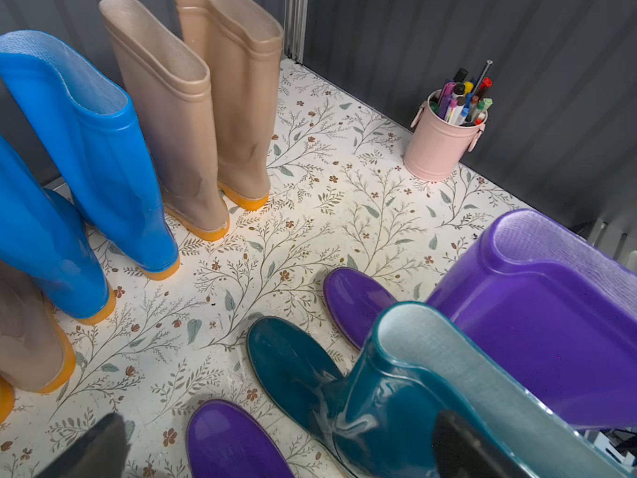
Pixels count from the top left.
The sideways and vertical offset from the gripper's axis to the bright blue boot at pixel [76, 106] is 15cm to the left and 7cm up.
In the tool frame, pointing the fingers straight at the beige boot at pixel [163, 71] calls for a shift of 10cm to the left and 9cm up.
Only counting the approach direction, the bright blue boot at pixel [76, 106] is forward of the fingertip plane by 20cm.
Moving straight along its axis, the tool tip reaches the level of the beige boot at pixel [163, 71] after 25cm.
